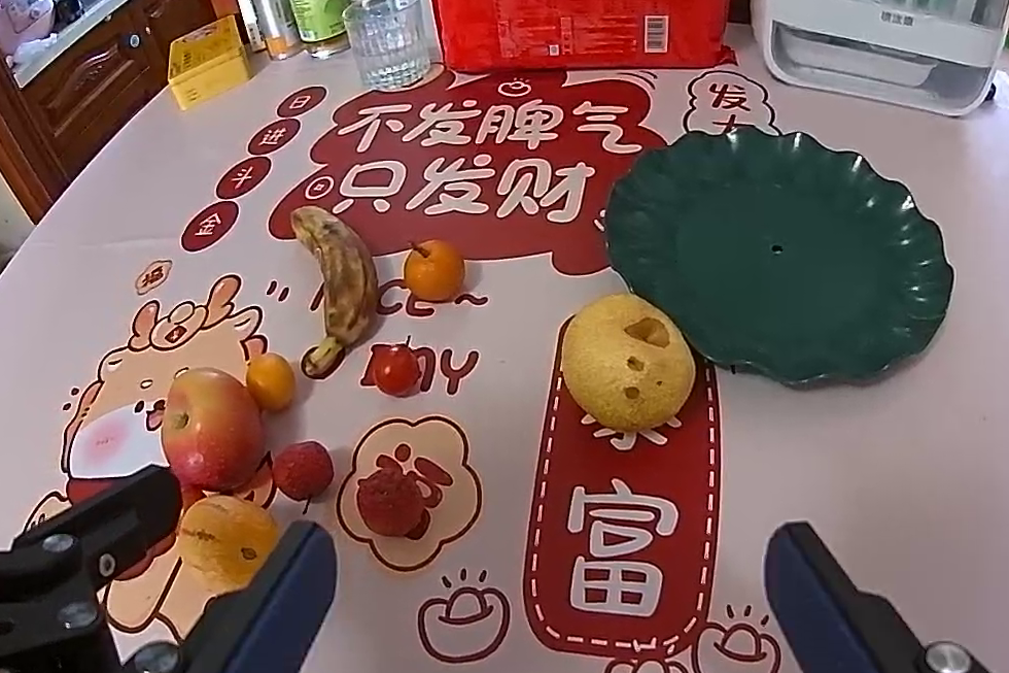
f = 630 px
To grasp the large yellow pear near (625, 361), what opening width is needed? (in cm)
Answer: About 7.2 cm.
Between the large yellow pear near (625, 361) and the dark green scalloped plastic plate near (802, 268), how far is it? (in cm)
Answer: About 17.2 cm.
